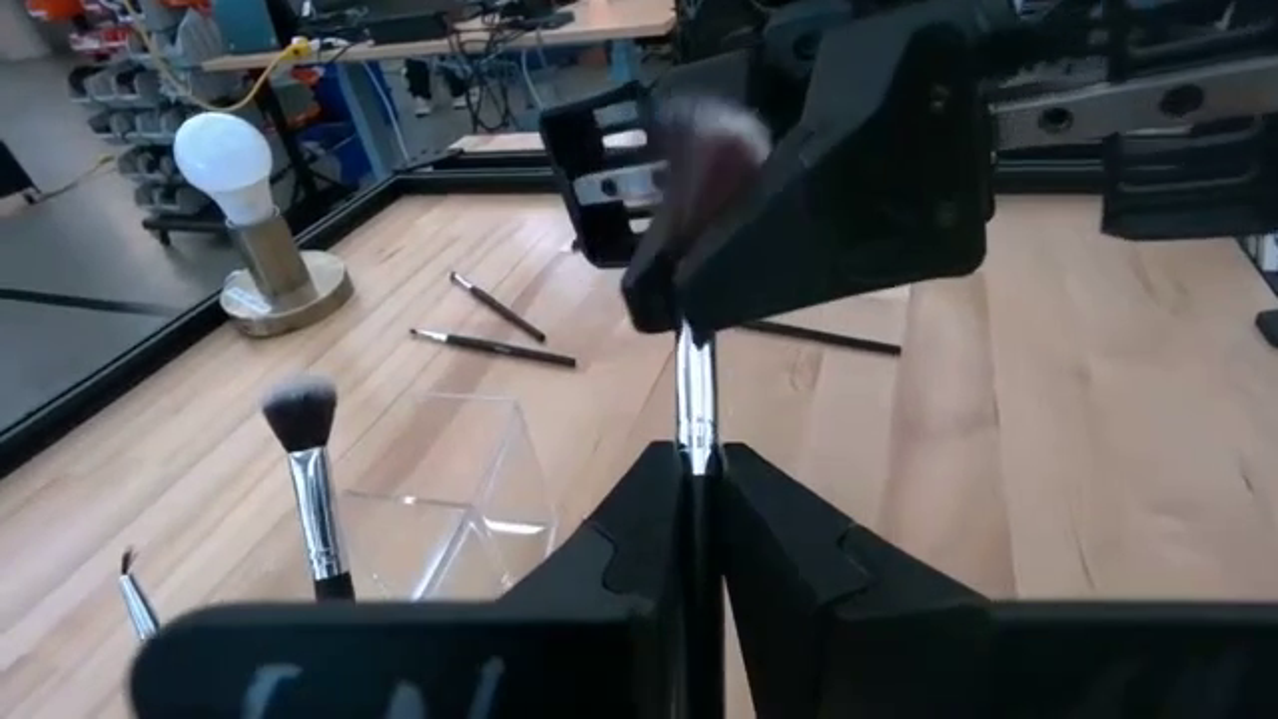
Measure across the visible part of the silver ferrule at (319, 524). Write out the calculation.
Real span ≈ 4.6 cm
Edges: (306, 449), (329, 577)
Apparent span = sqrt((329 - 306)^2 + (577 - 449)^2) = 130 px
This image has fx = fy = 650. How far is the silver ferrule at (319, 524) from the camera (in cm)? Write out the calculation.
Depth = focal length * real span / apparent span = 650 * 4.6 / 130 = 23.0 cm
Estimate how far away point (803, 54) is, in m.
0.16
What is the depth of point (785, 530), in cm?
7.4
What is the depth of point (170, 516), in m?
0.35
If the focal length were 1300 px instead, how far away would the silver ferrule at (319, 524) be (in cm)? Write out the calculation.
Depth = focal length * real span / apparent span = 1300 * 4.6 / 130 = 46.0 cm
